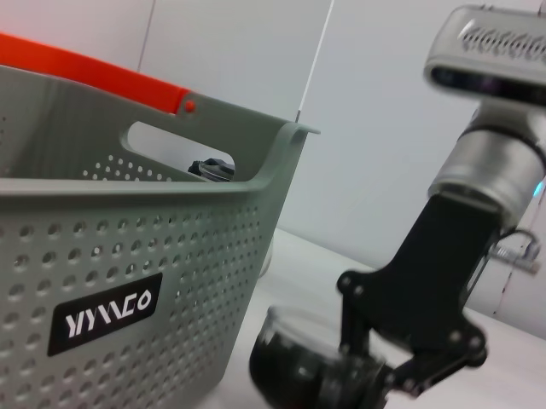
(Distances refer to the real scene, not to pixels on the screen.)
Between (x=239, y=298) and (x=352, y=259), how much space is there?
54.6 centimetres

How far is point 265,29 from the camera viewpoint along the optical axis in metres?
0.732

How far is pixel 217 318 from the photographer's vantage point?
11.93 inches

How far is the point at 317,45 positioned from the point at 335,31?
37mm

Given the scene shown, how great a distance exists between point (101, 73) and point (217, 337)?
25.2 centimetres

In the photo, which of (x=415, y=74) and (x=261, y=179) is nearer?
(x=261, y=179)

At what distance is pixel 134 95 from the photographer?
42.8cm

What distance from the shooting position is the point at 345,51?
0.854 metres

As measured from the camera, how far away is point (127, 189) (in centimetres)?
18.2

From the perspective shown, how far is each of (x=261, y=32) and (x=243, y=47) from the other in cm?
4.4

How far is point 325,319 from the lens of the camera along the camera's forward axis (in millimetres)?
544

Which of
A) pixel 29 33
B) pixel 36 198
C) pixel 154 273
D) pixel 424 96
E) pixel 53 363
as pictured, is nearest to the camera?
pixel 36 198

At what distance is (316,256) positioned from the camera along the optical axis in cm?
79.3

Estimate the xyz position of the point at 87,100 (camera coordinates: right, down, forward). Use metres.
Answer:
(-0.151, -0.090, 0.440)

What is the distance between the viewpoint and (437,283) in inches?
11.32

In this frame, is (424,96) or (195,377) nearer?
(195,377)

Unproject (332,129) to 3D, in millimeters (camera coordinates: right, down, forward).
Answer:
(108, -131, 872)

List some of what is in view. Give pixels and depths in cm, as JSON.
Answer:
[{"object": "pale wall", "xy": [385, 85], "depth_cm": 83.5}]
